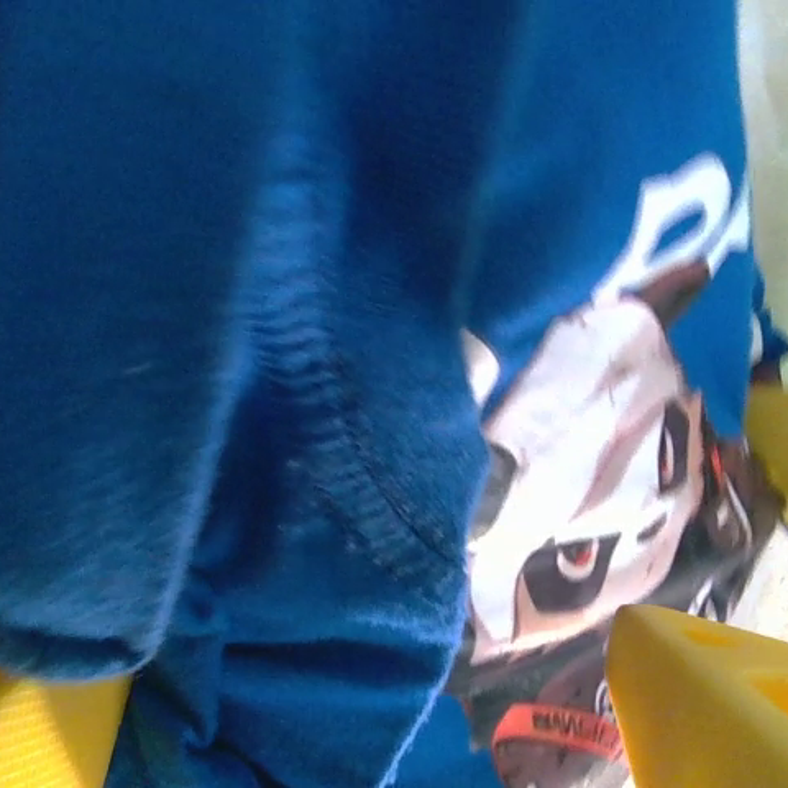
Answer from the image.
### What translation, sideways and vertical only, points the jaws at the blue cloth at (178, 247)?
Pointing the fingers straight at the blue cloth at (178, 247) calls for a shift of 2.0 cm left and 5.7 cm up.

